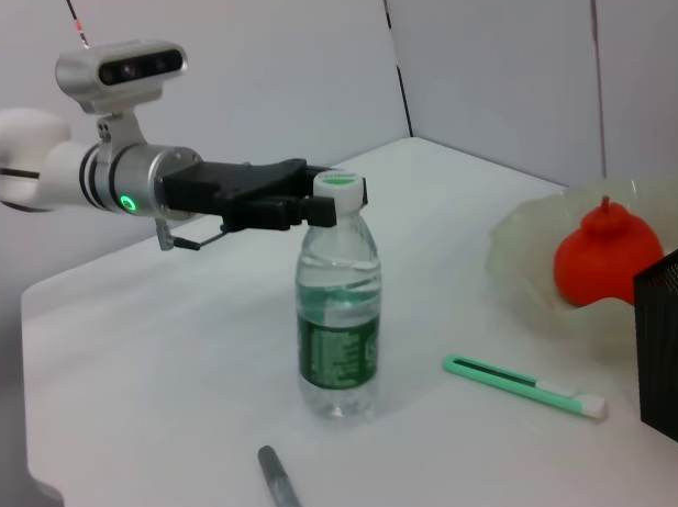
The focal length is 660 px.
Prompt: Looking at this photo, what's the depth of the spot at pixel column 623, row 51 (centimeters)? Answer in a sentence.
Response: The spot at pixel column 623, row 51 is at a depth of 58.8cm.

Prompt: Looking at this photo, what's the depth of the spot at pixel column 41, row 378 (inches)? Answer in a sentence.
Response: The camera is separated from the spot at pixel column 41, row 378 by 25.9in.

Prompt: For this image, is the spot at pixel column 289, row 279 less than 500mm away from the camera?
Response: no

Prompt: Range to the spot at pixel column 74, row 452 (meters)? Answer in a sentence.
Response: From the lens, the spot at pixel column 74, row 452 is about 0.543m away.

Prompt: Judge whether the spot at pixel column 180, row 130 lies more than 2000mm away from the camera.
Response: no

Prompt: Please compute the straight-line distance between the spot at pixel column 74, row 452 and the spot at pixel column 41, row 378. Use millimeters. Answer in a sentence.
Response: The Euclidean distance from the spot at pixel column 74, row 452 to the spot at pixel column 41, row 378 measures 145mm.

